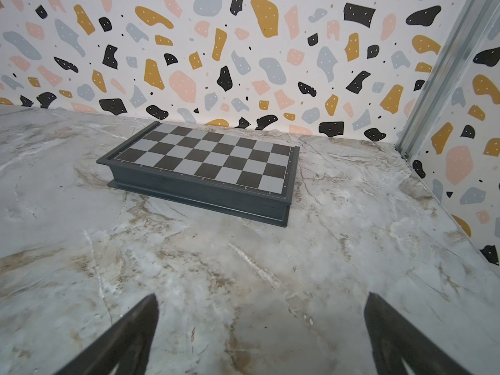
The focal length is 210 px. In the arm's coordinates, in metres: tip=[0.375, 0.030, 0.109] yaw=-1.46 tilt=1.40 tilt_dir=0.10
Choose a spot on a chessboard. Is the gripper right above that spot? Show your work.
Chessboard: pixel (200, 165)
Spot straight below the gripper: (249, 374)
Error right in the picture ≈ -0.074 m
Error up in the picture ≈ 0.189 m
Picture right, in the arm's axes = (cos(yaw), sin(yaw)) = (cos(-1.46), sin(-1.46)) = (0.111, -0.994)
Picture up, in the arm's axes = (-sin(yaw), cos(yaw)) = (0.994, 0.111)
Move = error right * picture right + error up * picture up = -0.074 * (0.111, -0.994) + 0.189 * (0.994, 0.111) = (0.180, 0.095) m
Goal = tip + move = (0.375, 0.030) + (0.180, 0.095) = (0.555, 0.125) m
Distance to move = sqrt(0.180^2 + 0.095^2) = 0.204 m
Lined up (within 0.02 m)? 0.204 >= 0.02, so no
